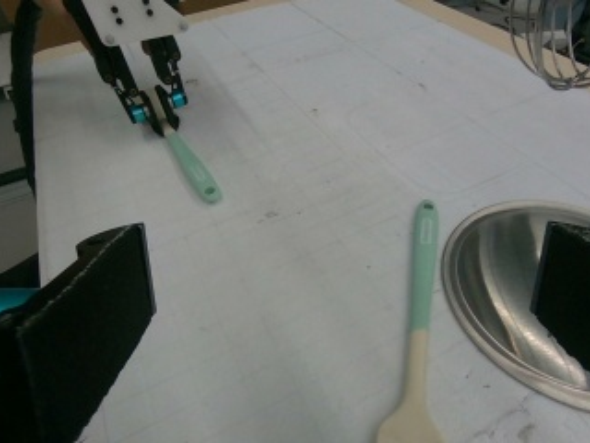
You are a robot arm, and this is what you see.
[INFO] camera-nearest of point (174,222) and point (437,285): Point (437,285)
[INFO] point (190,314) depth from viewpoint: 25 cm
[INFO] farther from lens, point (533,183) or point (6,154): Point (6,154)
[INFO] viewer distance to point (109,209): 32 cm
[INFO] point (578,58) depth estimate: 143 cm
